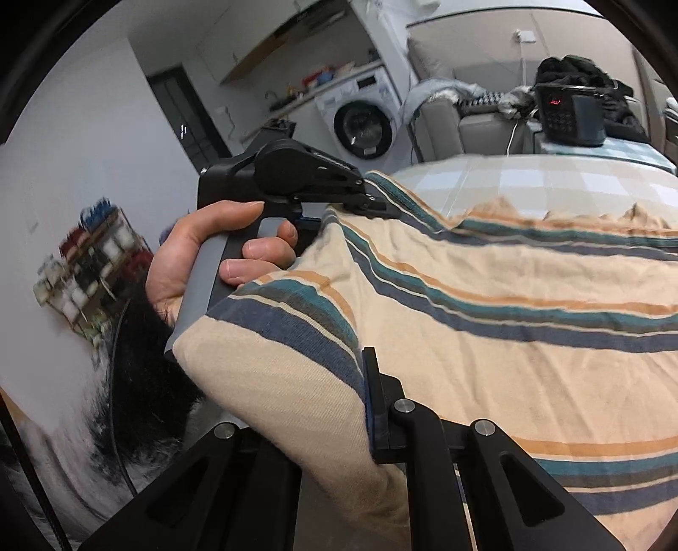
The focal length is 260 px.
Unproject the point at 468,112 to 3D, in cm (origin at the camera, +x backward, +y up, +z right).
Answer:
(-127.4, 117.3, 78.3)

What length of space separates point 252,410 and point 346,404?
0.029m

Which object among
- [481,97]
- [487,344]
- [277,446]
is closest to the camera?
[277,446]

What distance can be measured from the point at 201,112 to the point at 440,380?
3.421 m

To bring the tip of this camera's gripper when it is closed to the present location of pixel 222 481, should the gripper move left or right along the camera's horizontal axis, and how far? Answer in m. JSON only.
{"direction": "left", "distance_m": 0.035}

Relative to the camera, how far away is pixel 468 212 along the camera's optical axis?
26.9cm

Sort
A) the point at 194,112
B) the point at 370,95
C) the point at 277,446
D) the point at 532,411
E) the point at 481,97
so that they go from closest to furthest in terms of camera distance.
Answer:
1. the point at 277,446
2. the point at 532,411
3. the point at 481,97
4. the point at 370,95
5. the point at 194,112

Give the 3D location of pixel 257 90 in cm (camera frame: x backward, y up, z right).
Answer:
(-240.1, 254.1, -116.9)

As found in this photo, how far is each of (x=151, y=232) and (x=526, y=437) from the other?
189.9 cm

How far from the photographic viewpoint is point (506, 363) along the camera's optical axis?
0.470ft

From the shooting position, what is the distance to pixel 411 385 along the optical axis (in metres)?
0.149

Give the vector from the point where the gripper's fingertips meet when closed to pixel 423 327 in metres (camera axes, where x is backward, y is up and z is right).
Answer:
(-0.057, 0.008, 0.054)

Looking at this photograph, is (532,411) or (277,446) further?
(532,411)

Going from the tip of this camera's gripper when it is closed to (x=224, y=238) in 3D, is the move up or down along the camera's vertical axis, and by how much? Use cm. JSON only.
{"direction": "up", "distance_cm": 7.0}

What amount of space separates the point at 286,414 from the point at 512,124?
1.694m

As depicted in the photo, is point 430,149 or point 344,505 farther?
point 430,149

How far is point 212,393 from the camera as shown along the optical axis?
0.224 feet

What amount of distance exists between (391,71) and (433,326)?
204.9 cm

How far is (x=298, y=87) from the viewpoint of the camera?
7.305 ft

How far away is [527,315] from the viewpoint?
0.522 ft

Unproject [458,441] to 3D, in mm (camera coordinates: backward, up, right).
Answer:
(-68, -49, 35)

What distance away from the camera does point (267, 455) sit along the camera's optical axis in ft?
0.201

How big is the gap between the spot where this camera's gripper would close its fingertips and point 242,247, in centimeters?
9.9

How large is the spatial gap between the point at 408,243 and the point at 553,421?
208 mm

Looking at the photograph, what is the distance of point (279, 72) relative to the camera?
2145 millimetres

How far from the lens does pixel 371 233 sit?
262 mm

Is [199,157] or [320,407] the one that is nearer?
[320,407]
